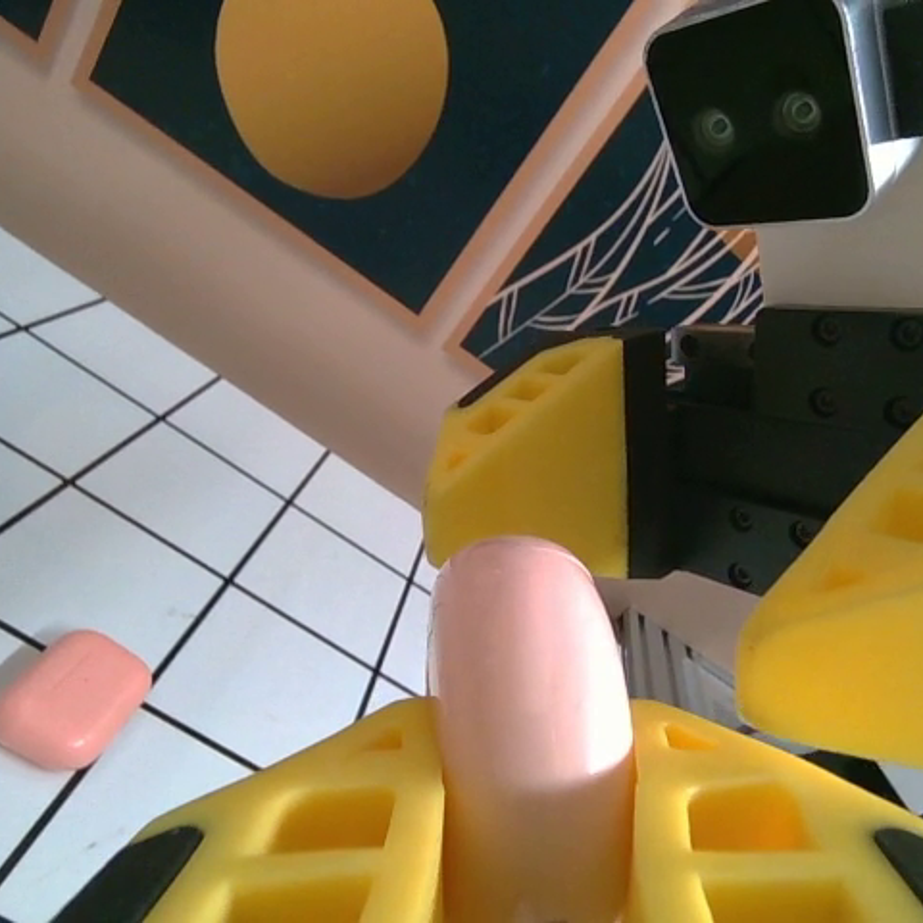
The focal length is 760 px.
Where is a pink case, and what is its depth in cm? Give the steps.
Location: (64, 710)
Edge pixels: (31, 668), (112, 736)
Apparent size = sqrt((112 - 31)**2 + (736 - 668)**2) = 106 px
Real size ~ 4.2 cm
Depth = focal length * real size / apparent size = 760 * 4.2 / 106 = 30.1 cm
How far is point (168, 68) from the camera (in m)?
0.576
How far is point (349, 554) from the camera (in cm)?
52.1
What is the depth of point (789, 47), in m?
0.130
